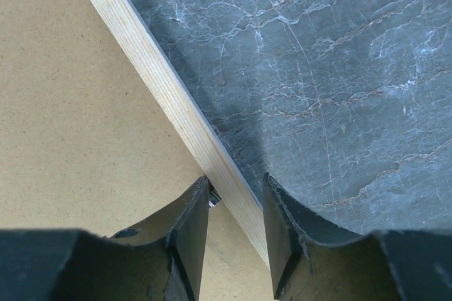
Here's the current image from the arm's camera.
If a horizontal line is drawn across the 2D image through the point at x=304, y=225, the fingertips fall above it.
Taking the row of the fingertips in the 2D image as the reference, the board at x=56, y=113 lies above it.
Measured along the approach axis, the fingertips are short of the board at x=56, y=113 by 3.2 centimeters.
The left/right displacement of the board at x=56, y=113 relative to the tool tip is 10.2 centimeters to the left.
